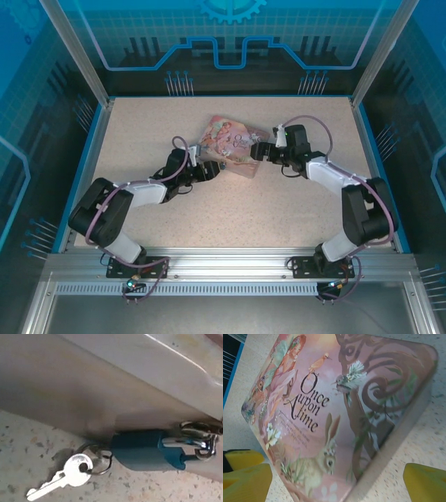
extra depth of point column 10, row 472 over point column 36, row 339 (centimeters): 5
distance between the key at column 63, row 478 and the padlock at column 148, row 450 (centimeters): 4
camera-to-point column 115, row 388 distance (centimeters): 11
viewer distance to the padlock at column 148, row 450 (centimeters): 13
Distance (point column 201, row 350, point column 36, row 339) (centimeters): 4
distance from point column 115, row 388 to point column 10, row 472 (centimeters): 6
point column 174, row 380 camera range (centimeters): 10
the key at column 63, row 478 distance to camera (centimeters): 15
